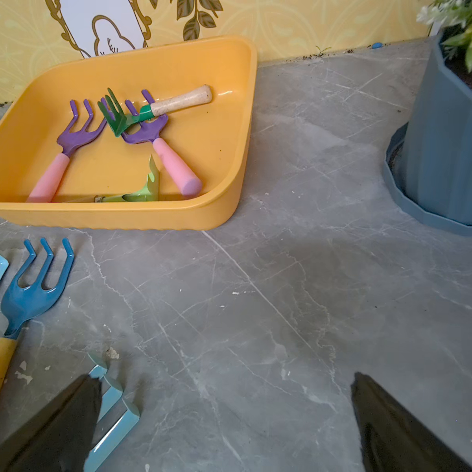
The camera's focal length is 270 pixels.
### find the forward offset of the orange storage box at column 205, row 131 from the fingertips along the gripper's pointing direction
It's 13.2 inches.

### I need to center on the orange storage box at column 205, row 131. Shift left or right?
From what I can see, left.

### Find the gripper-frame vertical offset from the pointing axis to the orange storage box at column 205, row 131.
It's 1.8 inches up in the gripper's frame.

